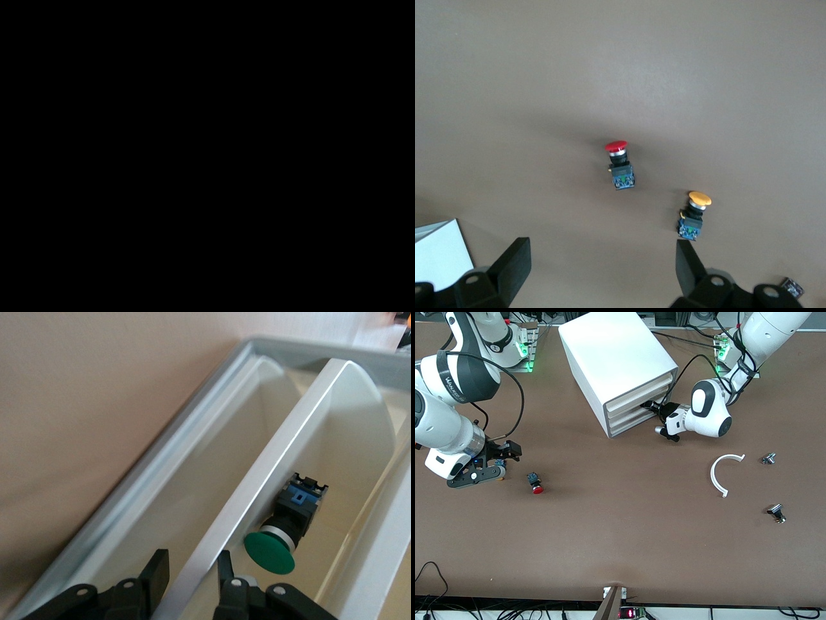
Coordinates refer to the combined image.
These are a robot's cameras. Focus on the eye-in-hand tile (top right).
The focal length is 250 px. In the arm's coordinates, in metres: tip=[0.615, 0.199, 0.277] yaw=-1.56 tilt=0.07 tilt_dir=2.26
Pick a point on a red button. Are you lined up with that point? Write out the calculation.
Red button: at (618, 164)
Going straight down, the gripper lands at: (622, 166)
Gap right in the image ≈ -0.006 m
Gap up in the image ≈ 0.002 m
Image right, in the arm's axes = (cos(yaw), sin(yaw)) = (cos(-1.56), sin(-1.56)) = (0.011, -1.000)
Image up, in the arm's axes = (-sin(yaw), cos(yaw)) = (1.000, 0.011)
Move = gap right × image right + gap up × image up = -0.006 × (0.011, -1.000) + 0.002 × (1.000, 0.011) = (0.002, 0.006) m
Target = tip + move = (0.615, 0.199) + (0.002, 0.006) = (0.617, 0.205) m
Distance to move = √(0.002² + 0.006²) = 0.006 m
Lined up (within 0.02 m)? 0.006 < 0.02, so yes
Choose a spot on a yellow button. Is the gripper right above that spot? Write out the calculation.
Yellow button: at (695, 216)
Going straight down, the gripper lands at: (622, 166)
Gap right in the image ≈ 0.124 m
Gap up in the image ≈ -0.089 m
Image right, in the arm's axes = (cos(yaw), sin(yaw)) = (cos(-1.56), sin(-1.56)) = (0.011, -1.000)
Image up, in the arm's axes = (-sin(yaw), cos(yaw)) = (1.000, 0.011)
Move = gap right × image right + gap up × image up = 0.124 × (0.011, -1.000) + (-0.089) × (1.000, 0.011) = (-0.088, -0.125) m
Target = tip + move = (0.615, 0.199) + (-0.088, -0.125) = (0.527, 0.074) m
Distance to move = √((-0.088)² + (-0.125)²) = 0.153 m
Lined up (within 0.02 m)? 0.153 ≥ 0.02, so no
